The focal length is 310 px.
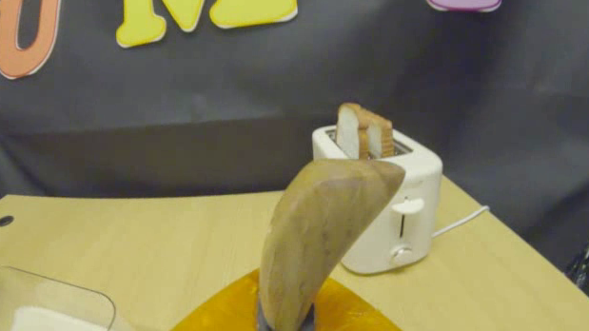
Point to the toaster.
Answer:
(397, 208)

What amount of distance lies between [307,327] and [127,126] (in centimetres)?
58.3

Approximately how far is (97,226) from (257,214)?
0.316 metres

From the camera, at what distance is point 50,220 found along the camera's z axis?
1.698 feet

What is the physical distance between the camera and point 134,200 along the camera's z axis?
609mm

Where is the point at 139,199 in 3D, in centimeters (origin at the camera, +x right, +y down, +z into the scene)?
(-33.1, 8.4, 61.3)

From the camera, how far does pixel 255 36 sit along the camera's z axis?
467 millimetres

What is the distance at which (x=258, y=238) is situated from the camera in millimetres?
475

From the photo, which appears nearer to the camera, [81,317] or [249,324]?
[249,324]

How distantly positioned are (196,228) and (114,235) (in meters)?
0.157

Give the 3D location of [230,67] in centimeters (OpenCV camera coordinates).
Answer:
(-10.5, -18.7, 49.3)

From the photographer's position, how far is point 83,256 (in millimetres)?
412

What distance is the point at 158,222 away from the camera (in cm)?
52.5

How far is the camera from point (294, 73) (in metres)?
0.488

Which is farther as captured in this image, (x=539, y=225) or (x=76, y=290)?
(x=539, y=225)

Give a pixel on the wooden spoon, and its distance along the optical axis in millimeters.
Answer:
[322,233], 85 millimeters

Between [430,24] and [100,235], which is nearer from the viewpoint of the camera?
[430,24]

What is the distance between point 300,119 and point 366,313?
451mm

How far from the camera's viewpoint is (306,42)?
462mm

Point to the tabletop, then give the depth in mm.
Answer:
(130,250), 439 mm
